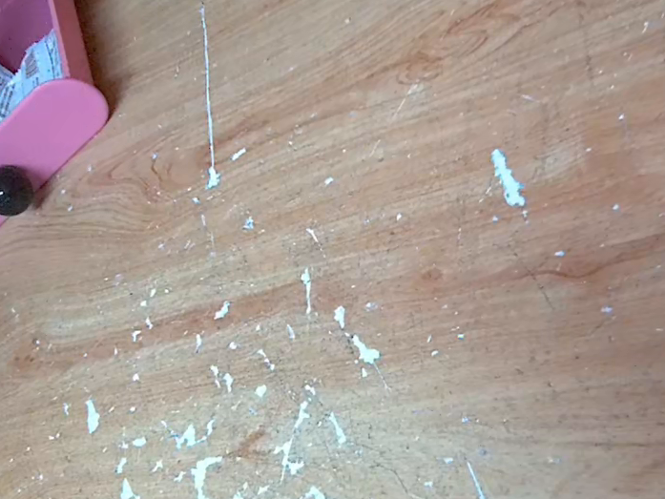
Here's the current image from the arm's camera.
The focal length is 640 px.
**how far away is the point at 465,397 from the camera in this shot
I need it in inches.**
9.4 in

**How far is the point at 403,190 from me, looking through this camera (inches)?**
11.2 in

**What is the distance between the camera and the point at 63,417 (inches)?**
14.4 in

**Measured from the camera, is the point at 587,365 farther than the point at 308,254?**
no

